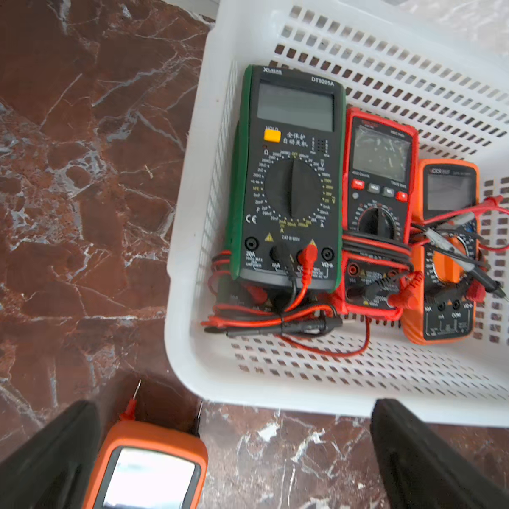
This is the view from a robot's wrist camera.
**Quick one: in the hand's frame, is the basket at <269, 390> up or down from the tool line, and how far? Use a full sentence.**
The up/down offset of the basket at <269, 390> from the tool axis, in the gripper's frame, is 59 millimetres down.

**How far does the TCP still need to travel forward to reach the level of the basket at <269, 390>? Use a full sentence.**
The along-axis distance from the fingertips to the basket at <269, 390> works out to 56 millimetres.

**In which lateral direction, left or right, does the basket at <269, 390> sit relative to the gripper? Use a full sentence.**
To reach the basket at <269, 390>, the hand has to go right.

